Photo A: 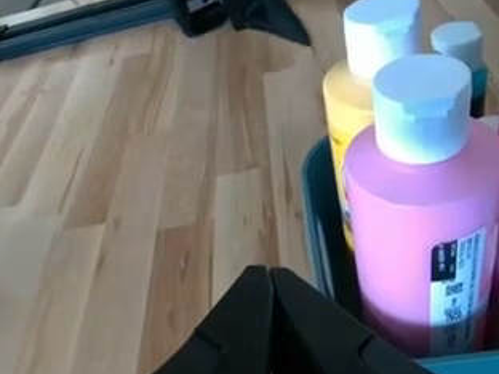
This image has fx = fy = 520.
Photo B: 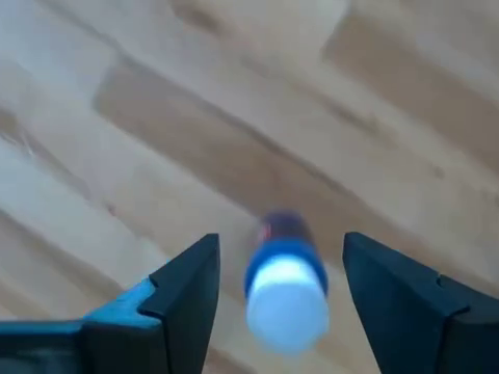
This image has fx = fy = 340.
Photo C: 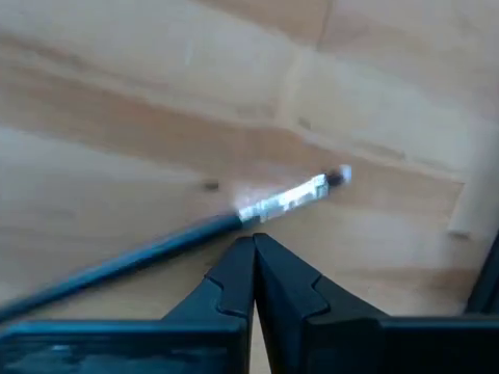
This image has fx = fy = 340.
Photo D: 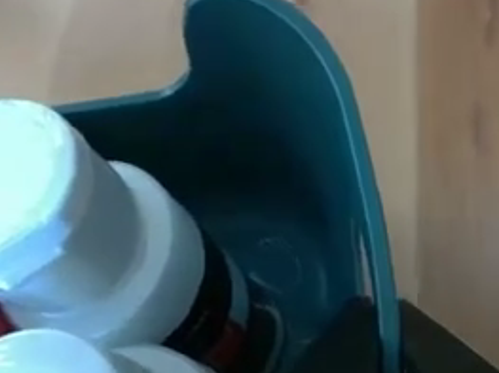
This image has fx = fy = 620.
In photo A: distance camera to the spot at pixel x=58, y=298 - 34.7 cm.
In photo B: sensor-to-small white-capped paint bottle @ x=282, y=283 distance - 10.9 cm.
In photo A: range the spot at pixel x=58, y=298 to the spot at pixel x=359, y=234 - 24.6 cm.
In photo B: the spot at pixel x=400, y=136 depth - 19.4 cm.
